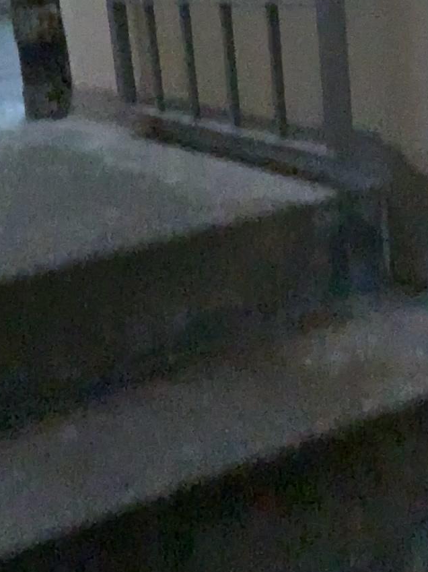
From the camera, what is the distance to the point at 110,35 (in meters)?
2.32

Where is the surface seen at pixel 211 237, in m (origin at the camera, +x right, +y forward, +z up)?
(0.00, 1.47, 0.07)

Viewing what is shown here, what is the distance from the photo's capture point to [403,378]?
51.2 inches

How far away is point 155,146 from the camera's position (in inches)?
78.2

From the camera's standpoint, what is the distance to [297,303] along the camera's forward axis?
5.10 feet

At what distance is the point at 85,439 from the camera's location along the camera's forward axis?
121 centimetres

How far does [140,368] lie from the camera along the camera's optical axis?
1.40 meters

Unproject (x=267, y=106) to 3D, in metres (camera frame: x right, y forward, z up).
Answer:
(0.09, 1.86, 0.31)

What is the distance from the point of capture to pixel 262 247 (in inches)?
60.0

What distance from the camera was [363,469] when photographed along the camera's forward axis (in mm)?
1276

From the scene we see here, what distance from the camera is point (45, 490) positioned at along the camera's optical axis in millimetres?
1115
